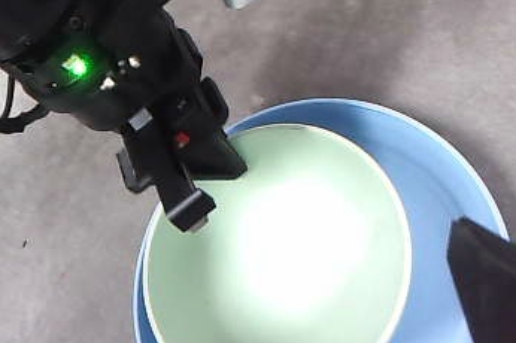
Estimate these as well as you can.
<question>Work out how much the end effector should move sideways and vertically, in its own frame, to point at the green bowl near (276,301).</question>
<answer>Right by 38mm, down by 160mm.</answer>
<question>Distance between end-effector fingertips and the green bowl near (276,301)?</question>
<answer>243mm.</answer>
